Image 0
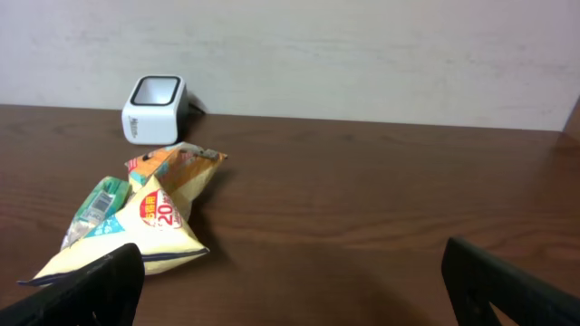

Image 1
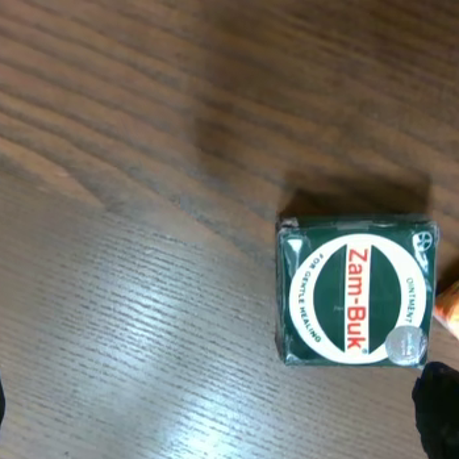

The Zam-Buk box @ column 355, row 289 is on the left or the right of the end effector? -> Right
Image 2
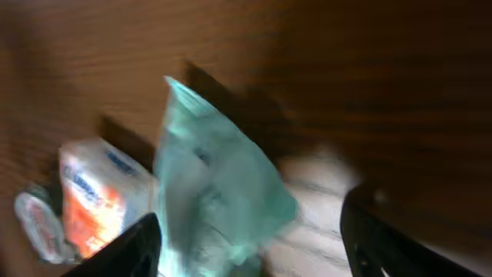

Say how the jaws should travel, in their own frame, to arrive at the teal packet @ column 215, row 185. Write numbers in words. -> Left: zero inches, then up: one inch, then back: zero inches
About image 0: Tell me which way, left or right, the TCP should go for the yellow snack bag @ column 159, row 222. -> Left
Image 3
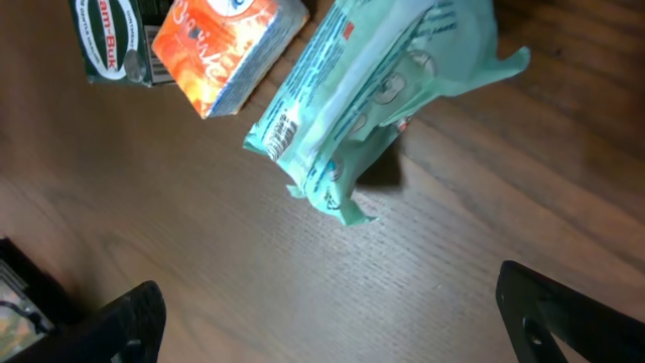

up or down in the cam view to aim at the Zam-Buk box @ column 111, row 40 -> Up
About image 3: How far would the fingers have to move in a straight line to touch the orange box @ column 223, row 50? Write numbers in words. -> Five inches
